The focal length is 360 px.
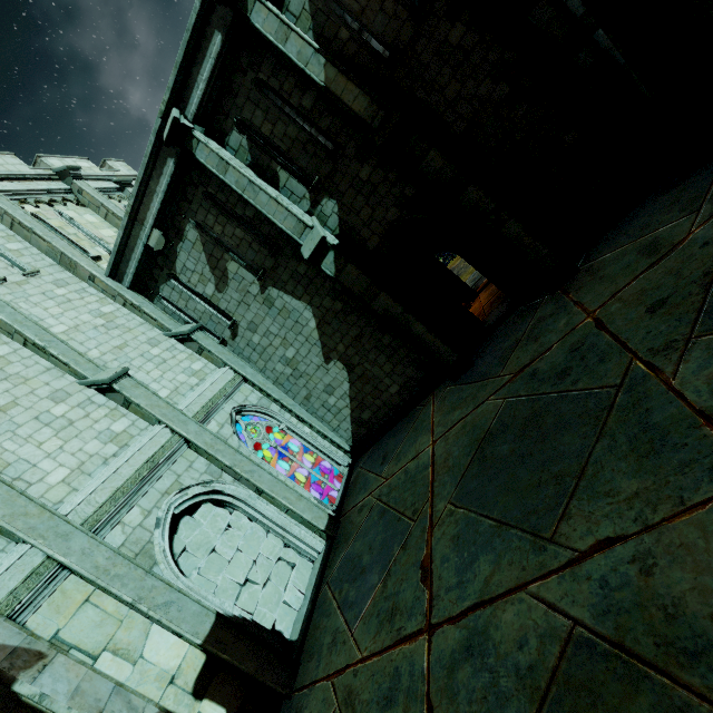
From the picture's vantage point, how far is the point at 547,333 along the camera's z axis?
7.41 m

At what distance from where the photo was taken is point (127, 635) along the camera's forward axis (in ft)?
20.3

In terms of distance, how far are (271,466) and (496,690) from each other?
7.78m

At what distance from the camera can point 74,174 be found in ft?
46.2

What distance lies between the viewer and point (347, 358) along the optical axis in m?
11.3

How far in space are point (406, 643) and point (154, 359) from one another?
32.1 ft

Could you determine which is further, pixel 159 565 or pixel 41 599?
pixel 159 565

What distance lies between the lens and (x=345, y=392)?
11773mm

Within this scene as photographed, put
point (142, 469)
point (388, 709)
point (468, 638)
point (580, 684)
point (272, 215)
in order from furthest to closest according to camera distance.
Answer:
1. point (272, 215)
2. point (142, 469)
3. point (388, 709)
4. point (468, 638)
5. point (580, 684)

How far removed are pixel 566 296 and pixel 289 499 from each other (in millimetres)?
8427

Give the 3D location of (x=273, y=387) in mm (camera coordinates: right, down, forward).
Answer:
(-2879, 1063, 12367)

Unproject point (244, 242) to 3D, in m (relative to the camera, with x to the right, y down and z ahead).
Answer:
(-3.31, -3.38, 10.54)

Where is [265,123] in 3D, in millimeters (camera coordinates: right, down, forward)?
(-2308, -5933, 9062)

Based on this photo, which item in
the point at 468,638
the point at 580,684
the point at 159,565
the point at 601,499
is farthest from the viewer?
the point at 159,565

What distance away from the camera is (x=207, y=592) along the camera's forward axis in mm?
7555

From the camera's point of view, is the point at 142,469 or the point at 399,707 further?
the point at 142,469

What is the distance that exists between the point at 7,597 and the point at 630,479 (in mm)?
8937

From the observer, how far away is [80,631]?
5898 mm

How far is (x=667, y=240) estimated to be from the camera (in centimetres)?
611

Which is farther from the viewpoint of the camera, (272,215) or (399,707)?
(272,215)

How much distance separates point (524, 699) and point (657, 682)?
1278 mm

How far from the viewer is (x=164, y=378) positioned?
10.5m

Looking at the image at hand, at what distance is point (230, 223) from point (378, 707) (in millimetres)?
11028
